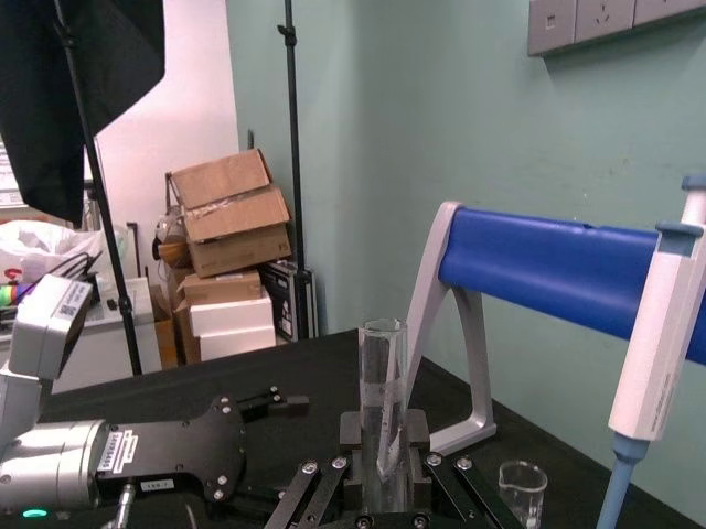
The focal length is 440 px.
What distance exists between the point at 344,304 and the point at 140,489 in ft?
4.254

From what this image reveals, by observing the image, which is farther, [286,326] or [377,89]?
[286,326]

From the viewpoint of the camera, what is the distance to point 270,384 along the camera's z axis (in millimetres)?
645

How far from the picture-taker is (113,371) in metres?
1.151

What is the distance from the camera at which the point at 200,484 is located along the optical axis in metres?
0.295

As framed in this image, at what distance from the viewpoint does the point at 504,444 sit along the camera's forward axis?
0.496 metres

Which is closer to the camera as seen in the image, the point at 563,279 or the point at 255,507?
the point at 255,507

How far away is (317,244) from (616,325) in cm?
149.9

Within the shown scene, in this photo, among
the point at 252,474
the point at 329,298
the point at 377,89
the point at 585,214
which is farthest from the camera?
the point at 329,298

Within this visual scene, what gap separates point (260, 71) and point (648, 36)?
1785mm

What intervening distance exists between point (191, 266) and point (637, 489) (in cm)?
201.1

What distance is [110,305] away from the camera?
1.002 m

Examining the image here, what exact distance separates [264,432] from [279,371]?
0.504ft

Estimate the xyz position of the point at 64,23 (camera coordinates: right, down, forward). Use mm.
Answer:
(-621, -527, 914)

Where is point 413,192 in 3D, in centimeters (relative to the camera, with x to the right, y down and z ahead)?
(14.5, -20.6, 113.1)

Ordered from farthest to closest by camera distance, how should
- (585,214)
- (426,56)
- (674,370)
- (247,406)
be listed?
1. (426,56)
2. (585,214)
3. (247,406)
4. (674,370)

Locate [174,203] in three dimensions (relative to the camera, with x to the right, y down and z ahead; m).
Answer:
(-0.838, -0.314, 1.987)

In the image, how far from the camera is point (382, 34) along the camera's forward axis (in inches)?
45.21

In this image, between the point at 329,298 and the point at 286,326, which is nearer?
the point at 329,298

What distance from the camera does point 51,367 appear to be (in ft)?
0.726

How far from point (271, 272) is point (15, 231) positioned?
0.885 metres

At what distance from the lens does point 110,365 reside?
45.03 inches

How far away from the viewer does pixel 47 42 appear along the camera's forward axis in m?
0.980
